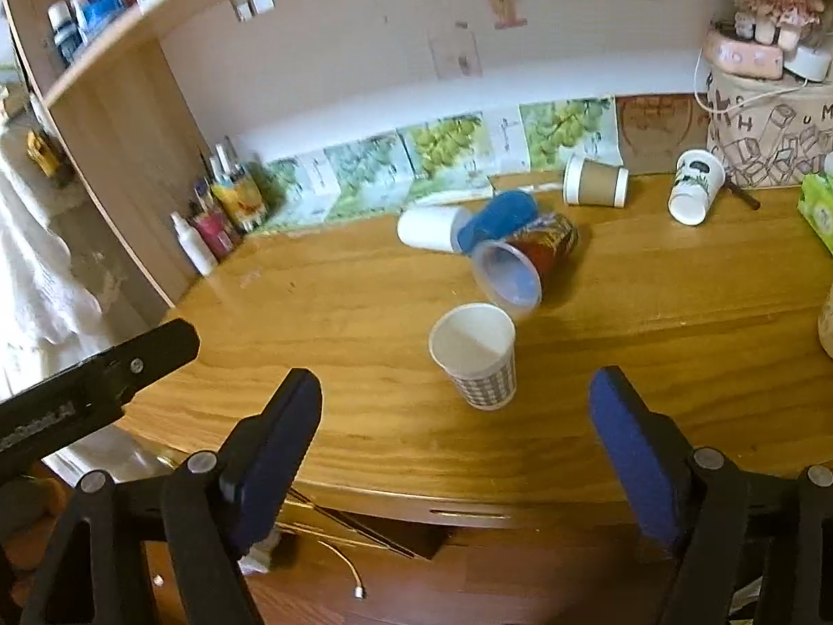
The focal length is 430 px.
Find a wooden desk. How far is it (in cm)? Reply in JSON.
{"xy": [657, 325], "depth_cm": 39.8}
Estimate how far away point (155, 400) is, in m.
0.484
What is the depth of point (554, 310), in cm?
45.0
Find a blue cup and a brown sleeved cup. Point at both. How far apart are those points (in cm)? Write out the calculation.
Blue cup: at (496, 218), depth ≈ 50.5 cm
Brown sleeved cup: at (597, 182), depth ≈ 52.7 cm
Difference in the image plane ≈ 14.5 cm
Depth difference = 52.7 - 50.5 = 2.2 cm
Distance = √(difference in the image plane² + depth difference²) = √(14.5² + 2.2²) = 14.7 cm
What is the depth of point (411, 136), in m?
0.700
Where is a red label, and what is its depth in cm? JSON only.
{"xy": [520, 264], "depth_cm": 43.1}
